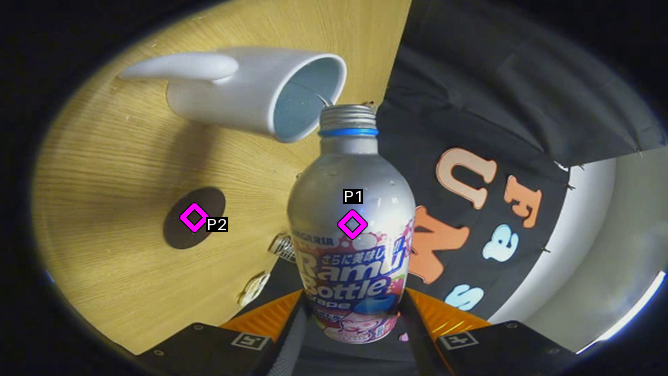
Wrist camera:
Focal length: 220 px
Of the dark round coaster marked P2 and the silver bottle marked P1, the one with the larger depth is the dark round coaster.
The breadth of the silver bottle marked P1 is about 5.4 centimetres.
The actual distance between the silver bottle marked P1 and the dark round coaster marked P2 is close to 20.9 centimetres.
